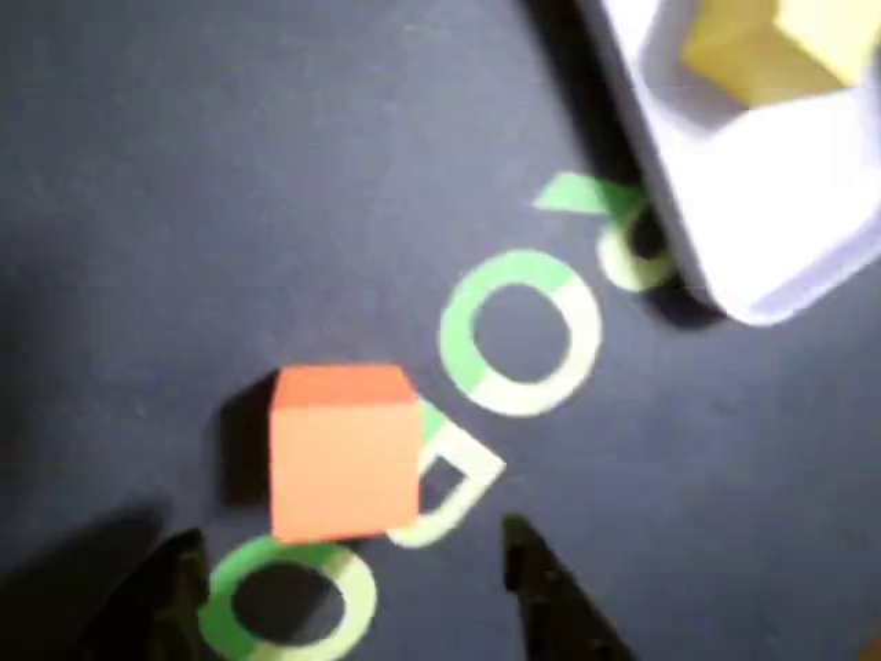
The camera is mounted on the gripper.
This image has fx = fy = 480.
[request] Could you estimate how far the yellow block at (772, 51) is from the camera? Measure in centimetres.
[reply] The yellow block at (772, 51) has a depth from the camera of 10.1 cm.
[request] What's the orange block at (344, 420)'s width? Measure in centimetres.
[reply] Width-wise, the orange block at (344, 420) comes in at 2.8 cm.
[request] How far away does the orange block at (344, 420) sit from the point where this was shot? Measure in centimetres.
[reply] Relative to the camera, the orange block at (344, 420) sits at a depth of 8.9 cm.
